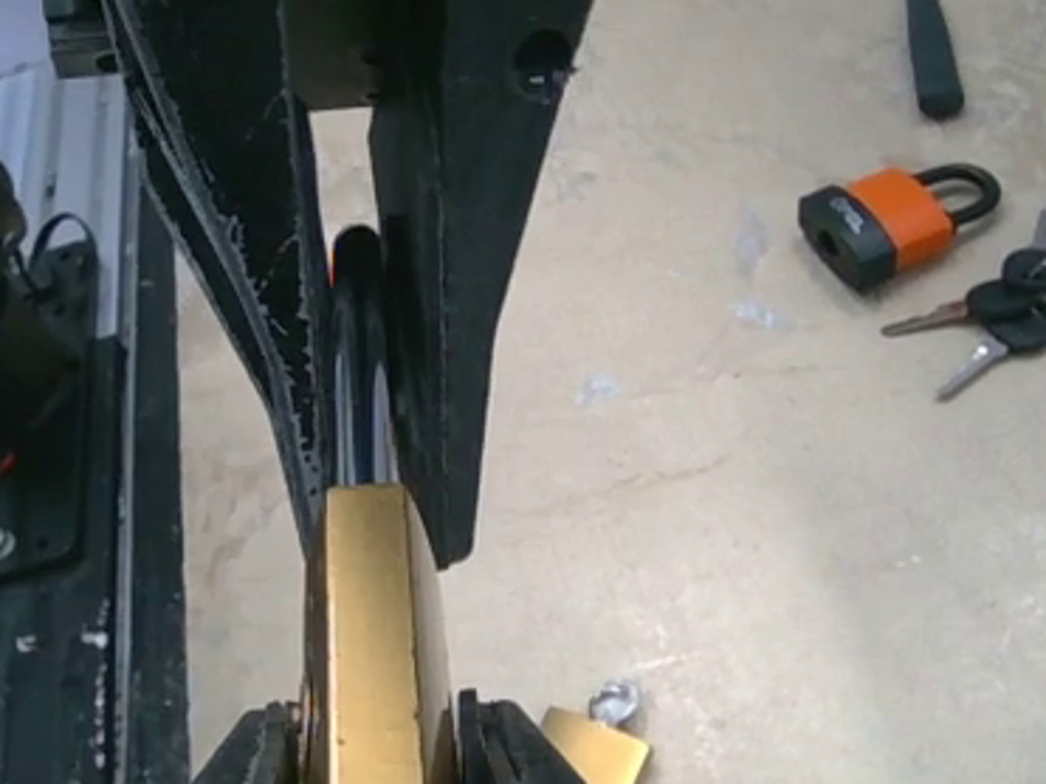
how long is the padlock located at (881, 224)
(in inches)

I make the padlock located at (881, 224) about 2.9 inches.

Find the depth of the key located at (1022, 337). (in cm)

Approximately 43.9 centimeters.

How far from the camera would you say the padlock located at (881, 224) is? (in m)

Approximately 0.467 meters.

